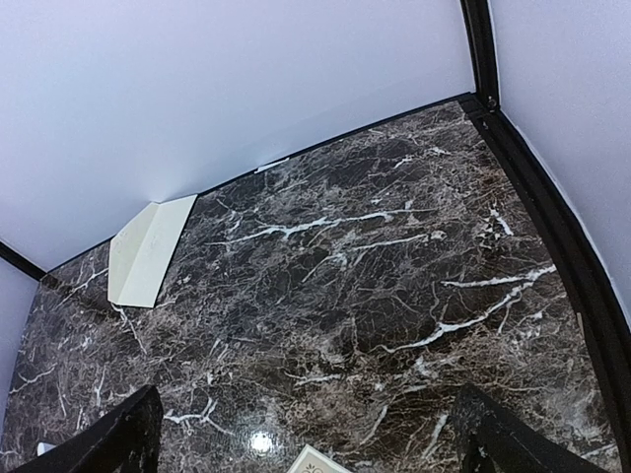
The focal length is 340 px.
Prompt: Depth-wise, the surface at (x=538, y=417) or the surface at (x=135, y=330): which comes first?
Response: surface at (x=538, y=417)

Prompt: What's the camera's distance to the surface at (x=526, y=307), in inches? Round it. Digits only.
Response: 10

Prompt: what is distance of the surface at (x=431, y=291) to the camera
Measure in inches. Round it. Digits only.
Response: 12

Prompt: Distance between the surface at (x=135, y=330) and the surface at (x=537, y=291) please
Measure in inches. Round it. Digits only.
Response: 21

